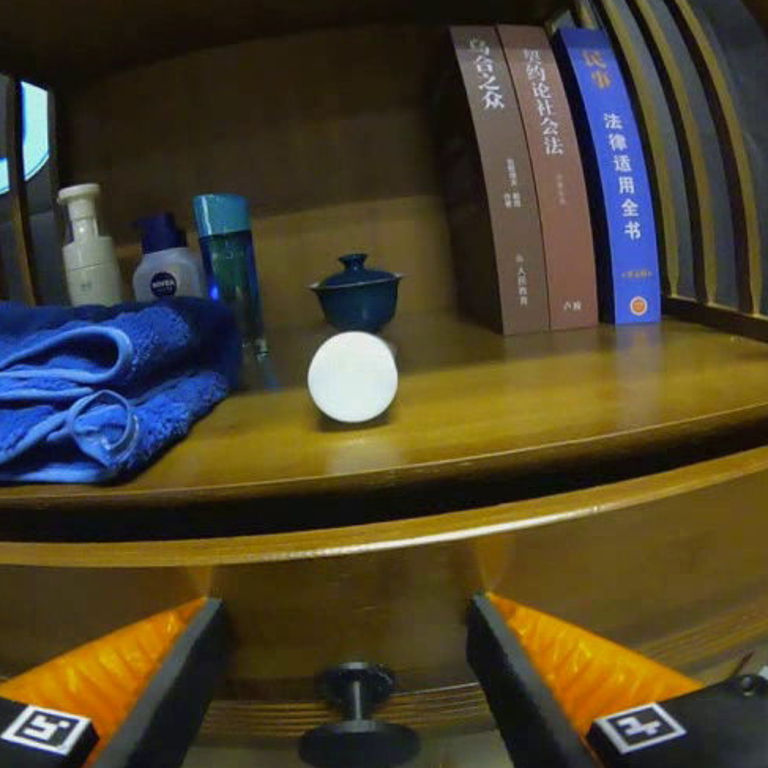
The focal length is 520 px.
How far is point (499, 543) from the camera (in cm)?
12.7
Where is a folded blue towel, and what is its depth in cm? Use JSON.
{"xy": [40, 395], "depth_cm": 18.3}
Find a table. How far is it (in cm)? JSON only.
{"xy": [592, 401], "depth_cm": 19.6}
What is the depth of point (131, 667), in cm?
9.6
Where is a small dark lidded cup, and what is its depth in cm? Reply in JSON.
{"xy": [355, 294], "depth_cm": 36.9}
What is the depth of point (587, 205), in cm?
29.7
